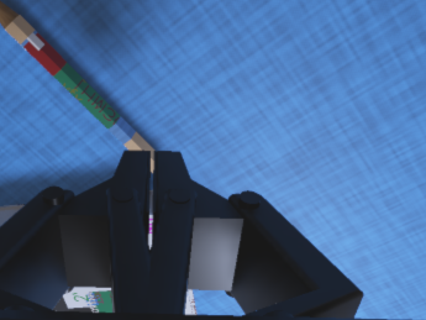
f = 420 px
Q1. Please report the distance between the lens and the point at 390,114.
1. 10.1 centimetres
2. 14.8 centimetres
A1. 2

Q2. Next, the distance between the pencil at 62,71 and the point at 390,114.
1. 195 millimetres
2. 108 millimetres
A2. 2

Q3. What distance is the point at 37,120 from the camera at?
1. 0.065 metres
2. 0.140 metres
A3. 2

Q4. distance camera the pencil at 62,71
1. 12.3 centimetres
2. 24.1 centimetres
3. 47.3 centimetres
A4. 1

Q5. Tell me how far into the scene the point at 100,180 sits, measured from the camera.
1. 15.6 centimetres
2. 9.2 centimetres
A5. 1

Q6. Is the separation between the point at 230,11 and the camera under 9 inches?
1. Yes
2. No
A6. 1

